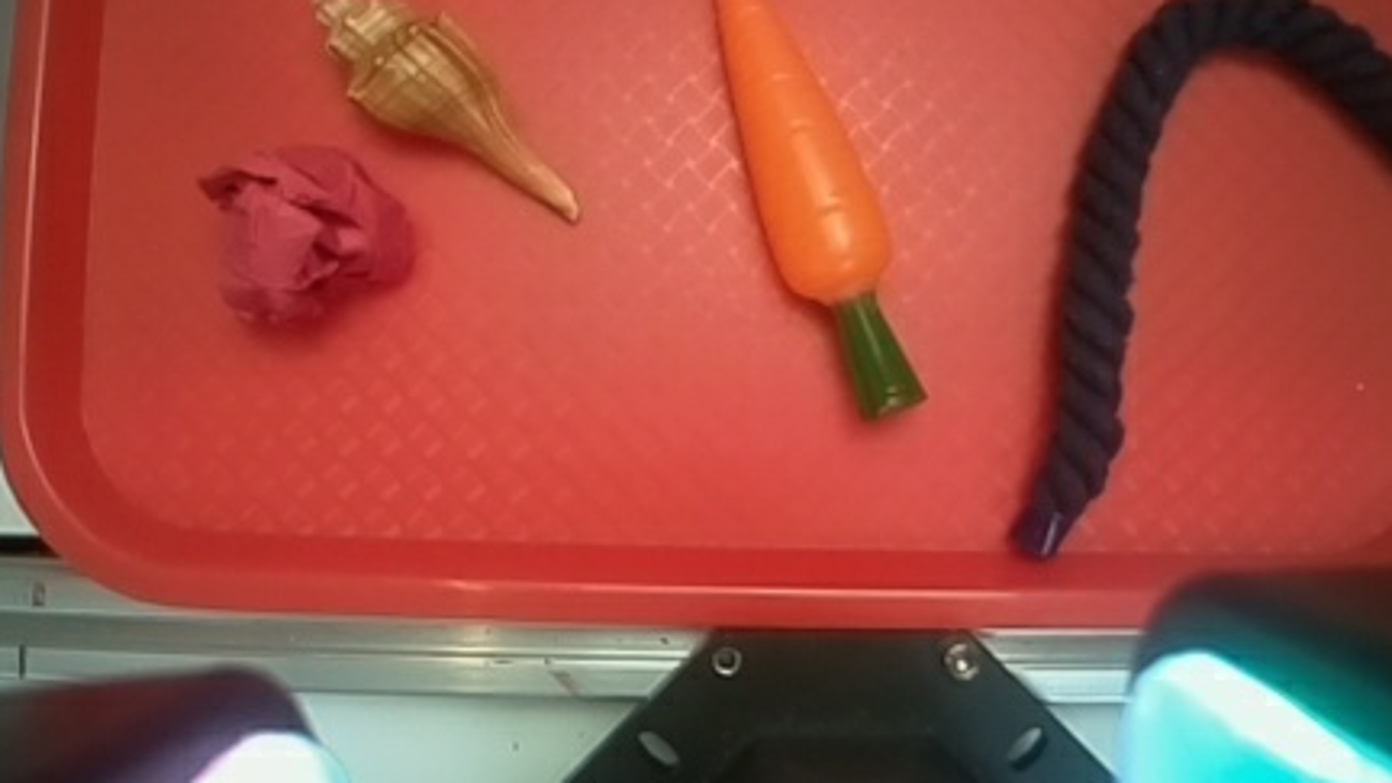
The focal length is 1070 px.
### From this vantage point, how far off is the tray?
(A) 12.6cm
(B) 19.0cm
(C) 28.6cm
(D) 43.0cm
C

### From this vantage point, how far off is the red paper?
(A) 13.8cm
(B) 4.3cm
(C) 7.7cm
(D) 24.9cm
D

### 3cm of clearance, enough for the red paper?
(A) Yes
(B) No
B

